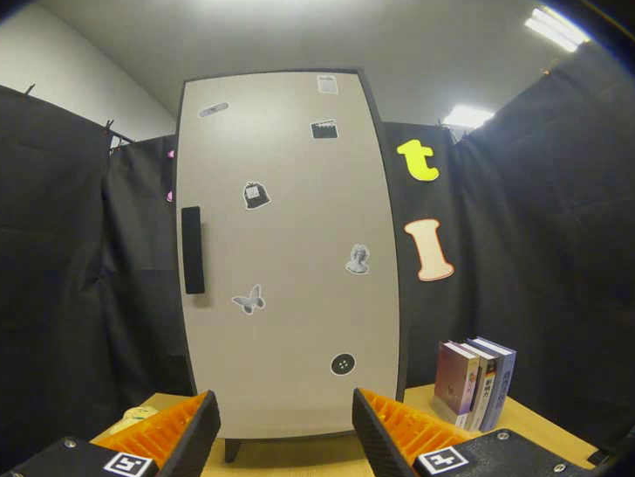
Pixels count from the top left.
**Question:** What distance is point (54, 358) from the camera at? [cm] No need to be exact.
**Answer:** around 55cm

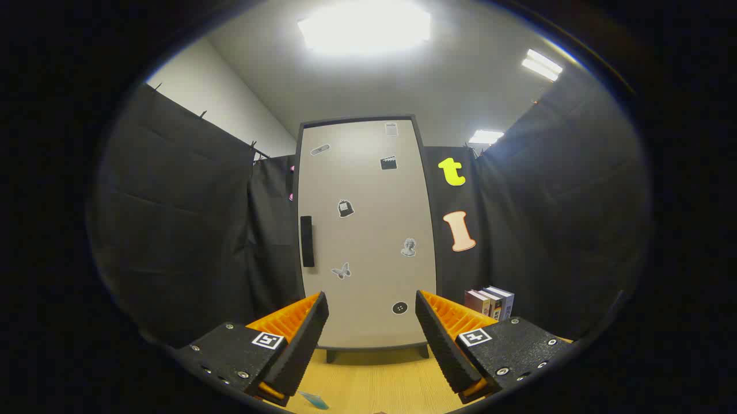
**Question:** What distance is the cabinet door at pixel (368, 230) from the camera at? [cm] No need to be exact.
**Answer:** around 46cm

